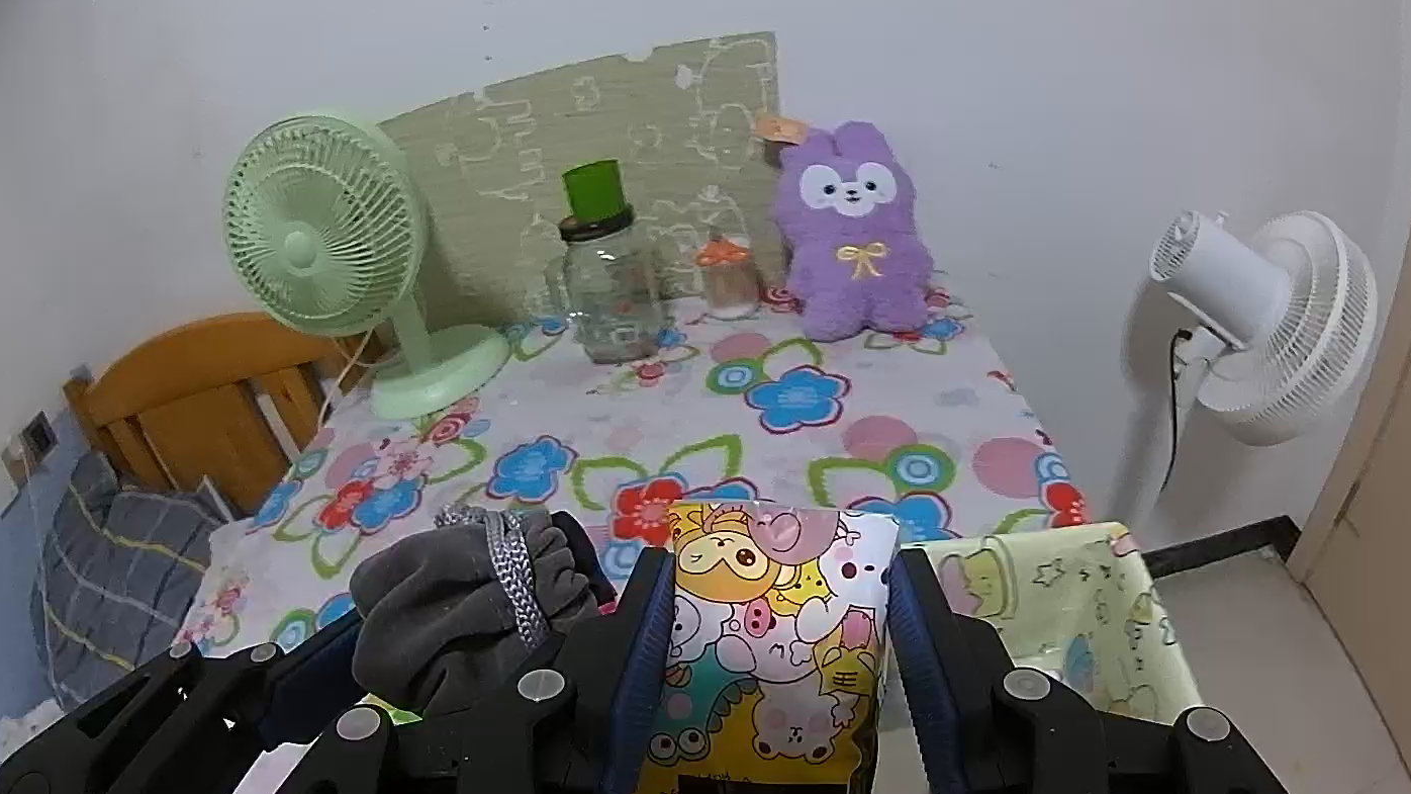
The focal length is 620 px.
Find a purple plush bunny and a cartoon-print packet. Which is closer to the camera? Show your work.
Purple plush bunny: pixel (854, 243), depth ≈ 54.3 cm
Cartoon-print packet: pixel (778, 647), depth ≈ 10.6 cm
Compare the depths: 10.6 < 54.3
Closer: cartoon-print packet
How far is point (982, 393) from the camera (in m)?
0.475
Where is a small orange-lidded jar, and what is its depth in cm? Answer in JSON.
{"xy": [728, 283], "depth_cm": 60.6}
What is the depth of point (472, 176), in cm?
60.1
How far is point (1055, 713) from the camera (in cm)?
6.9
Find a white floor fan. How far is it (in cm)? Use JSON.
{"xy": [1263, 334], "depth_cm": 52.7}
